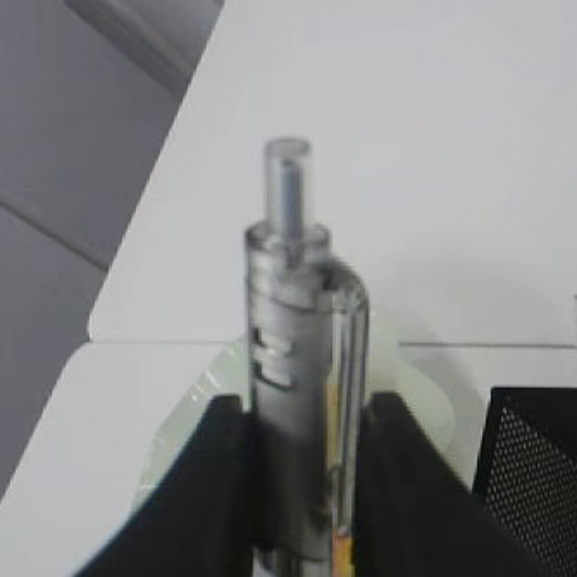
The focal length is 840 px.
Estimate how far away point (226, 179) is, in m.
0.733
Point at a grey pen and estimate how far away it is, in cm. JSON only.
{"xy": [307, 300], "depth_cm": 10.1}
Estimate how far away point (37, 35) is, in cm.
125.7
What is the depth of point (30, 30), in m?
1.247
